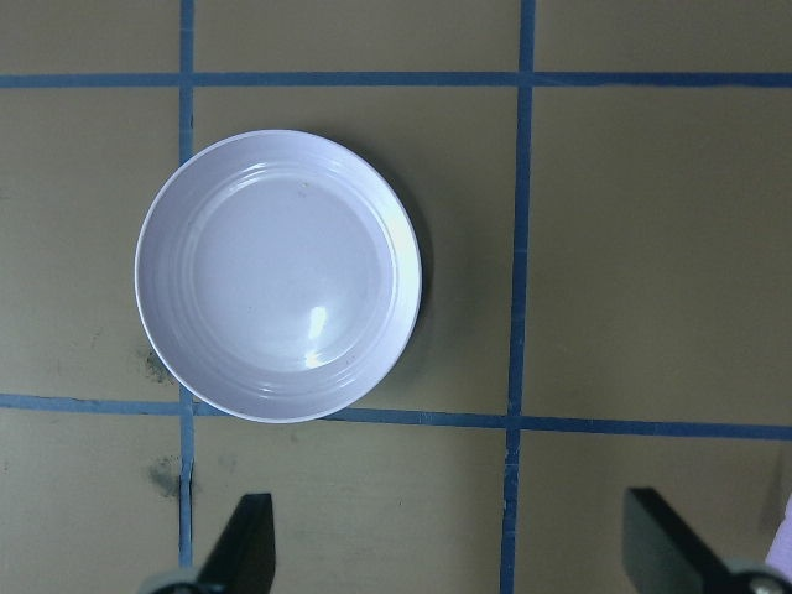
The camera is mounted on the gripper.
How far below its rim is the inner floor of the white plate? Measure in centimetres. About 2 centimeters.
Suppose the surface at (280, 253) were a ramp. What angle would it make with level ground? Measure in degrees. About 1°.
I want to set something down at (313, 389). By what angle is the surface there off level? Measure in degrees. About 37°.
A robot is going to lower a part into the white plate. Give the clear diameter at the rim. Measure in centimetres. About 19 centimeters.
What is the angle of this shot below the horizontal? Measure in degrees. About 83°.
